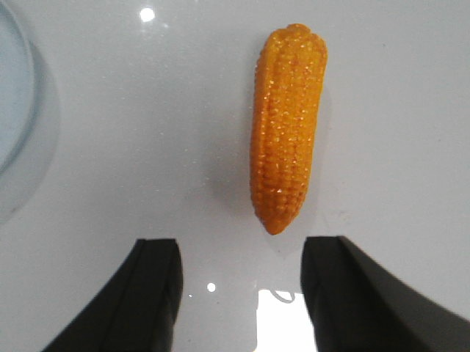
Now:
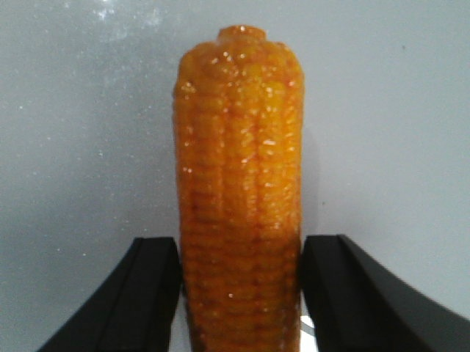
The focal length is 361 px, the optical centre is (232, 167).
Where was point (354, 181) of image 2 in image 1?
[349, 118]
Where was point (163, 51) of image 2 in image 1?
[246, 41]
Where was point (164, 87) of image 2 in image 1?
[245, 60]
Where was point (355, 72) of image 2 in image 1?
[353, 58]
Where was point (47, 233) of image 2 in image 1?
[179, 132]
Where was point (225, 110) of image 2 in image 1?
[286, 60]
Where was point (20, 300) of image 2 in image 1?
[162, 165]
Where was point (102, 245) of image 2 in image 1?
[207, 141]
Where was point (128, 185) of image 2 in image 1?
[223, 111]
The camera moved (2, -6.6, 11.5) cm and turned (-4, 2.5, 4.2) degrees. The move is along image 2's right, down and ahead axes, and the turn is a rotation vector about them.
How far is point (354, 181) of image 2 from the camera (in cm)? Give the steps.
Same point in image 1: (349, 118)
Lens distortion: small
Corrected for the turn = (349, 118) rotated by (4, -2.5, -4.2) degrees = (328, 85)
Shift in y = 85 − 181 = -96 px
Pixels from centre = 85 − 167 = -82 px
Depth = (focal length × move down − pixels from centre × move ahead) / shift = (361 × (-6.6) − (-82) × 11.5) / (-96) = (-2382.6 − (-943)) / (-96) = -1439.6 / (-96) = 15.0 cm
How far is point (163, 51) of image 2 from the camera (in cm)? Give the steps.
Same point in image 1: (246, 41)
Lens distortion: small
Corrected for the turn = (246, 41) rotated by (4, -2.5, -4.2) degrees = (220, 12)
Shift in x = 220 − 163 = 57 px
Pixels from centre = 220 − 232 = -12 px
Depth = (focal length × move right − pixels from centre × move ahead) / shift = (361 × 2 − (-12) × 11.5) / 57 = (722 − (-138)) / 57 = 860 / 57 = 15.1 cm
